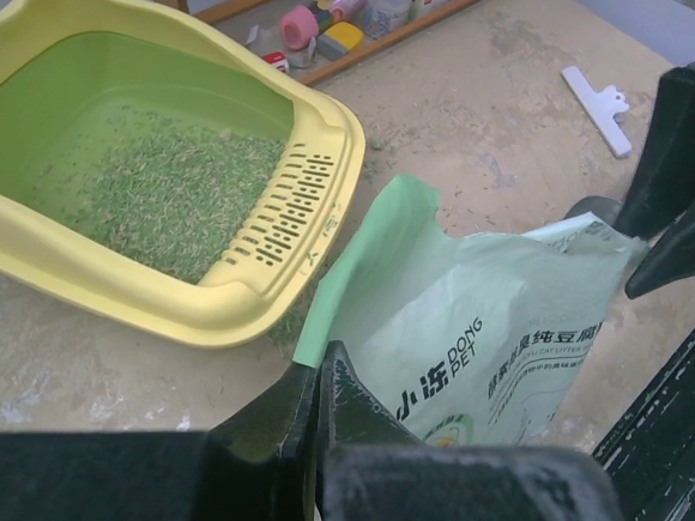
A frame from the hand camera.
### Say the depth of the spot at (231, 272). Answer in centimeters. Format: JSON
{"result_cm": 36.5}

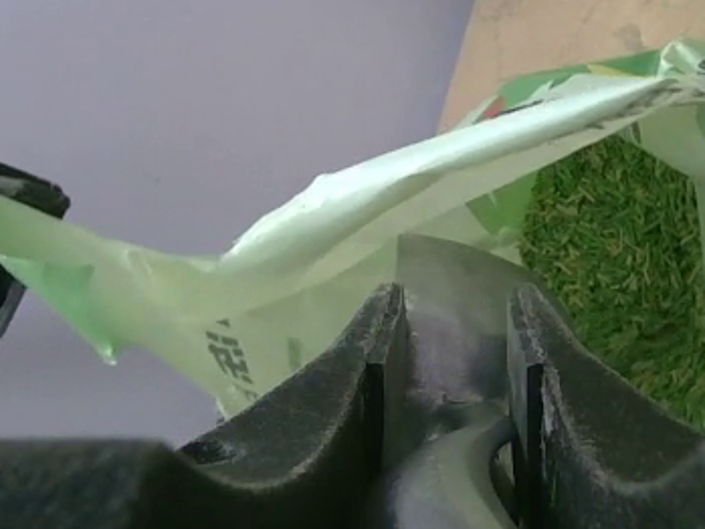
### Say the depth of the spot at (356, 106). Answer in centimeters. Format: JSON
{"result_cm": 74.3}

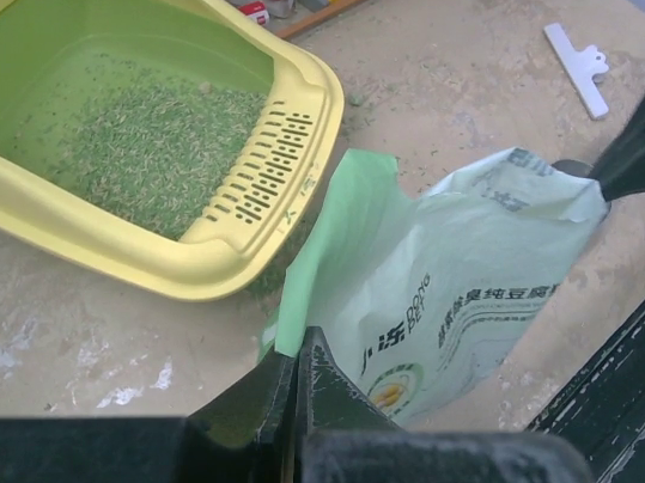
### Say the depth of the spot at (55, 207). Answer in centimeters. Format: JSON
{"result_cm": 33.9}

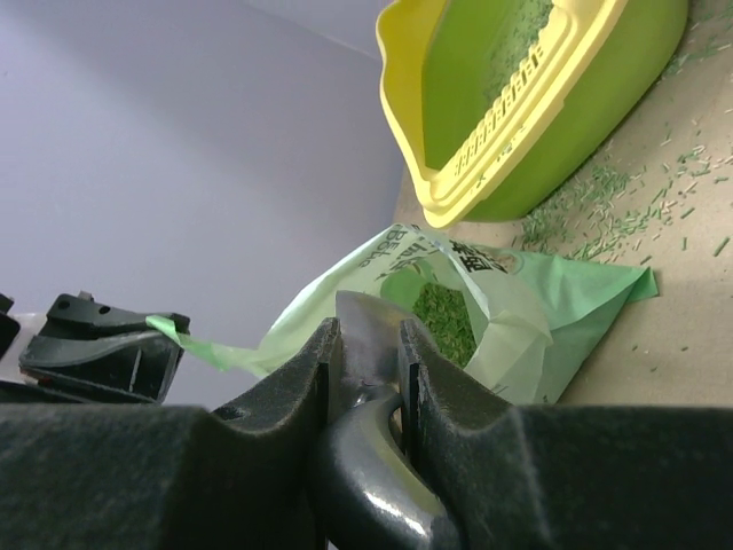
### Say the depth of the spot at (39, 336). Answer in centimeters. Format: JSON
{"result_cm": 32.3}

